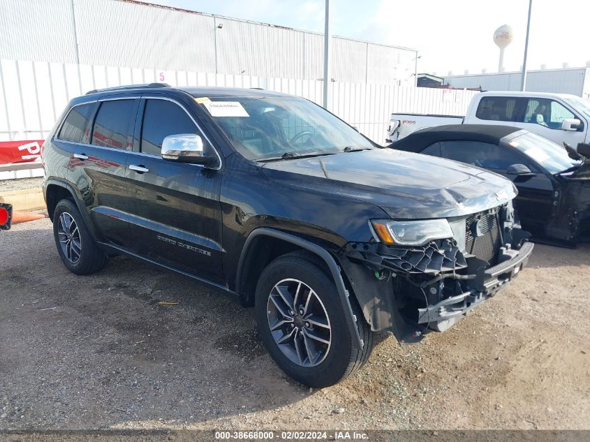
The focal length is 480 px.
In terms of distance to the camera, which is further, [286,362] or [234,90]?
[234,90]

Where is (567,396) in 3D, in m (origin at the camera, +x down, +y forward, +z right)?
(1.13, 3.06, 1.74)

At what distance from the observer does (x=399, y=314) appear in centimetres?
288

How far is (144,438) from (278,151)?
2.14 meters

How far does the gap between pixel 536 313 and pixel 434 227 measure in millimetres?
2095

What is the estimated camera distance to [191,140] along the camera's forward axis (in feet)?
11.3

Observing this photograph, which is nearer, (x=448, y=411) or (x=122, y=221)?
(x=448, y=411)

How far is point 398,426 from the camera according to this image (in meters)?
2.81

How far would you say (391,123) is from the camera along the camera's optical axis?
1089 centimetres

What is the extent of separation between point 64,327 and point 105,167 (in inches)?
58.2

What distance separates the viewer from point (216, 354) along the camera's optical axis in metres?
3.63

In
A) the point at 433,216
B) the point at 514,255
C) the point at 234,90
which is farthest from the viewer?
the point at 234,90

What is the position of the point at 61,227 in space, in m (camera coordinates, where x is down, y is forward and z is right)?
(0.08, 5.38, -2.63)

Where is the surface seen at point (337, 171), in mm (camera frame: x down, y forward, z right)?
(-339, 3279, 292)

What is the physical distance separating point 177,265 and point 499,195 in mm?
2559

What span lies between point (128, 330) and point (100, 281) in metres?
1.38

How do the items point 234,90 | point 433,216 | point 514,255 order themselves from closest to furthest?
point 433,216, point 514,255, point 234,90

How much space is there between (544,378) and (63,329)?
376 cm

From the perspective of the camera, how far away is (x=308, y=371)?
10.2ft

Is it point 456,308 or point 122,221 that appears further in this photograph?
point 122,221

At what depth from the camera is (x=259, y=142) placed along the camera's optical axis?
369 cm

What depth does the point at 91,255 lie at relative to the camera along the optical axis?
5.07 m

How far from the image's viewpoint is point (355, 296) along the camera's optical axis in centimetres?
284
